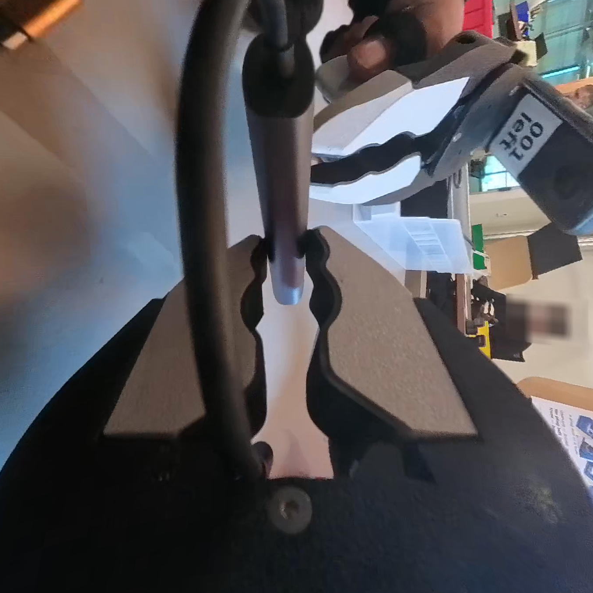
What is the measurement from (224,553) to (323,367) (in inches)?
1.43

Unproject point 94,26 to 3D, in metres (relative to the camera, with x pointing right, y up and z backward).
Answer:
(-0.074, 0.100, -0.119)

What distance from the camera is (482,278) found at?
8.082ft

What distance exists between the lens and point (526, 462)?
63 mm

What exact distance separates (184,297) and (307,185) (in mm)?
46

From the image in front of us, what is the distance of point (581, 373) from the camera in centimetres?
407.5

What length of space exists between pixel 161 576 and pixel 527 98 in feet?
0.842

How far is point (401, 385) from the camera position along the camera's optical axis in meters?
0.074

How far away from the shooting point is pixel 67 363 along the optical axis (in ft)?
0.385

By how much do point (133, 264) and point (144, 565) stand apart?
0.364 feet

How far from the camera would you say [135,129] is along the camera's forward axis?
0.136 m

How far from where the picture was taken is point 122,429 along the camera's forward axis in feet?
0.217

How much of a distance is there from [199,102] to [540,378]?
0.644 metres

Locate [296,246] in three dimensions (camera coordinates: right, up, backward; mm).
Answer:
(0, 18, -120)

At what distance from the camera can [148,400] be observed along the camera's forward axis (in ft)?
0.232

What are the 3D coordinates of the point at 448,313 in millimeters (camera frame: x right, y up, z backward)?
(802, -74, -1907)

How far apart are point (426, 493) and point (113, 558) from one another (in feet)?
0.140

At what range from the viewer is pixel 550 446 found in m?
0.065
